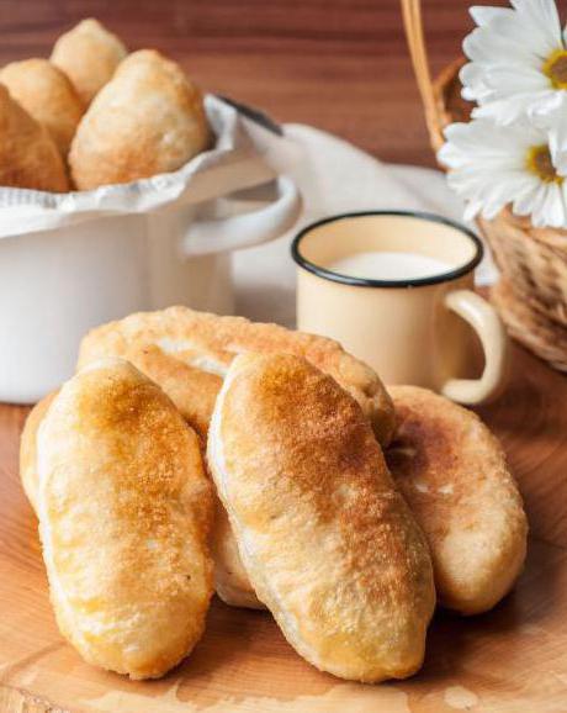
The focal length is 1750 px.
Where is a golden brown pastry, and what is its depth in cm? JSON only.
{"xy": [321, 519], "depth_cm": 60.7}
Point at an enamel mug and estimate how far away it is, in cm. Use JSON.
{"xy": [403, 307], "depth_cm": 75.4}
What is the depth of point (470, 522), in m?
0.64
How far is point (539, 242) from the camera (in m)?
0.77
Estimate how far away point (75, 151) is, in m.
0.79
